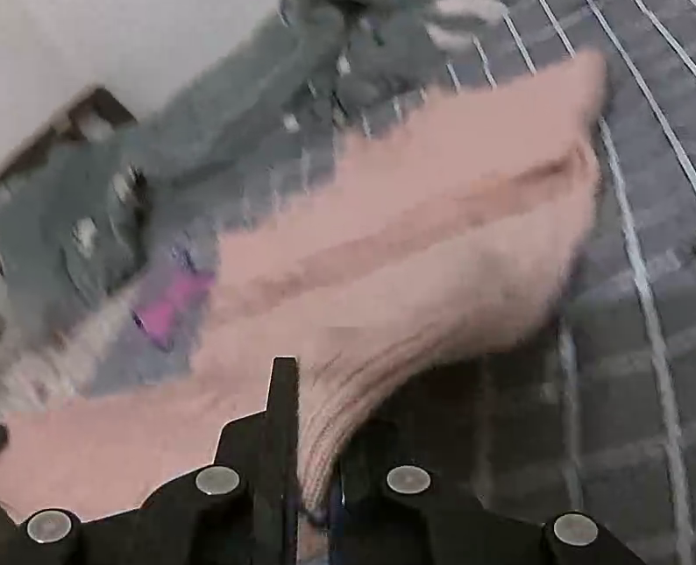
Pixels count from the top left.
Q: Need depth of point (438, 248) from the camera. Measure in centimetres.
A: 35.8 centimetres
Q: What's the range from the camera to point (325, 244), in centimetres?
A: 44.9 centimetres
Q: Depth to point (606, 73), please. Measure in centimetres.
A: 36.7 centimetres
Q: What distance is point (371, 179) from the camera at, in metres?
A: 0.504 metres
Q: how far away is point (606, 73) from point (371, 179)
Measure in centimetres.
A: 23.7 centimetres
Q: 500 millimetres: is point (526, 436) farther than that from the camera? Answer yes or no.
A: no
